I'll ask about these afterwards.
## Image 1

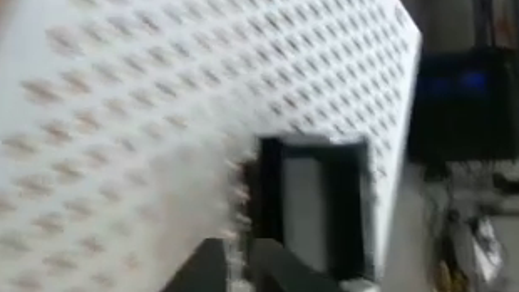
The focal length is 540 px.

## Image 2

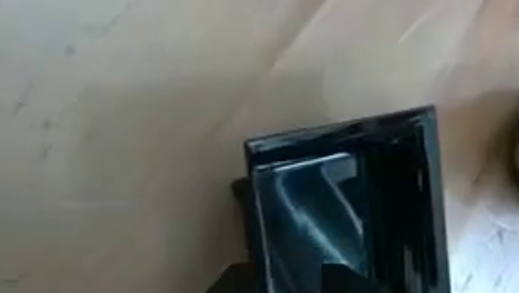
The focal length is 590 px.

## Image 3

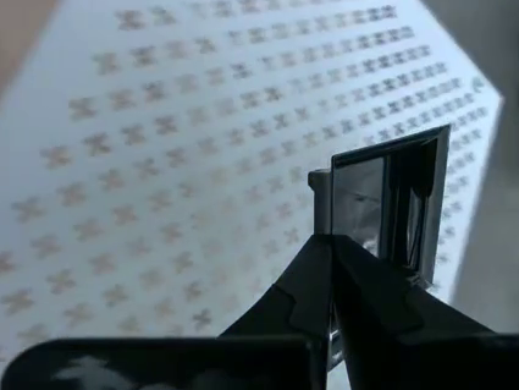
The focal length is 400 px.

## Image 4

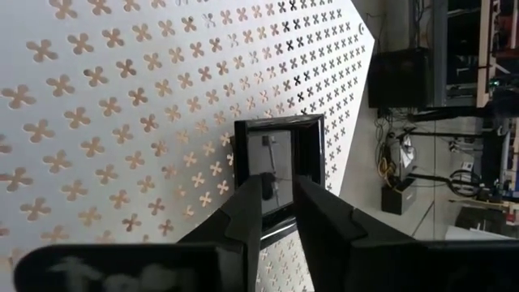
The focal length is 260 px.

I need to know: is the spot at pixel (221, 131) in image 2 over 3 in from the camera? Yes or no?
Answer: Yes
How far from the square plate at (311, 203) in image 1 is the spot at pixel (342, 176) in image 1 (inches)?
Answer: About 0.8 in
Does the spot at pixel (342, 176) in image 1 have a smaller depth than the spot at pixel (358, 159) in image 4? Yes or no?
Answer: Yes
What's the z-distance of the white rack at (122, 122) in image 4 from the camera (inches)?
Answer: About 4.0 in
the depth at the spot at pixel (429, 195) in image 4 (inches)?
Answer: About 154.5 in
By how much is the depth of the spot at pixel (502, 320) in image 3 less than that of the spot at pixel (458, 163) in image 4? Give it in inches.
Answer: 48.3 in
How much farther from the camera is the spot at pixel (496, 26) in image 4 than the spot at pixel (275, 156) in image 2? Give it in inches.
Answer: 84.1 in
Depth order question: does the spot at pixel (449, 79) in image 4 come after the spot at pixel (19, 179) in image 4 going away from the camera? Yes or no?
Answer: Yes
